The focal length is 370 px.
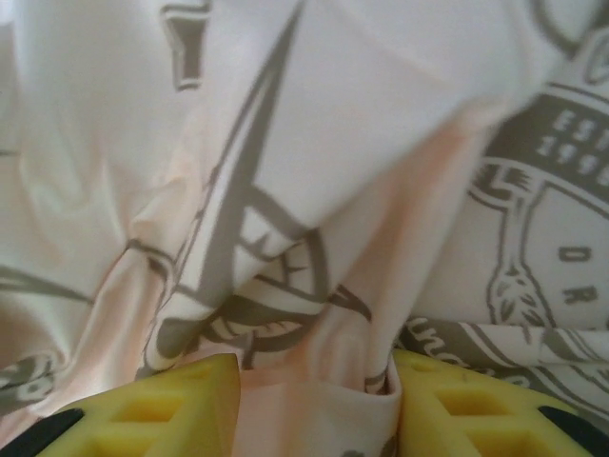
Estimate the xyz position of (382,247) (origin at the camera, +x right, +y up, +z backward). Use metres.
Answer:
(0.017, -0.004, -0.085)

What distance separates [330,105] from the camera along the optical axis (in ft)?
0.22

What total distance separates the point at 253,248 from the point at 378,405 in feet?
0.14

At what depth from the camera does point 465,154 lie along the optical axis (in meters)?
0.07

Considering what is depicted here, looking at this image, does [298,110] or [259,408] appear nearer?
[298,110]

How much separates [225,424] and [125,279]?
0.05 m

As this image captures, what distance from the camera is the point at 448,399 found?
0.233 ft

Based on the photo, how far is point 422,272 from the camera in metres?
0.08

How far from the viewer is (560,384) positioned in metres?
0.08

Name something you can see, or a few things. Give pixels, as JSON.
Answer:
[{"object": "t-shirt", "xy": [381, 143]}]

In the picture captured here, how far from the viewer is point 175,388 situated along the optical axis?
0.236ft

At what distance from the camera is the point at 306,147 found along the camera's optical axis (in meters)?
0.07

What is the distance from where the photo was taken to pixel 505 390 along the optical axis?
0.224 feet

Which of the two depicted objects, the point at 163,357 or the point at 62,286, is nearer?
the point at 163,357

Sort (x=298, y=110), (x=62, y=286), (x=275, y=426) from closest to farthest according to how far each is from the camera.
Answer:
1. (x=298, y=110)
2. (x=275, y=426)
3. (x=62, y=286)

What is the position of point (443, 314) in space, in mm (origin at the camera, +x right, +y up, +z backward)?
(33, -20, -87)

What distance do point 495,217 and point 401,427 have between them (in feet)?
0.16

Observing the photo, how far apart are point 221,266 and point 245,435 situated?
49mm
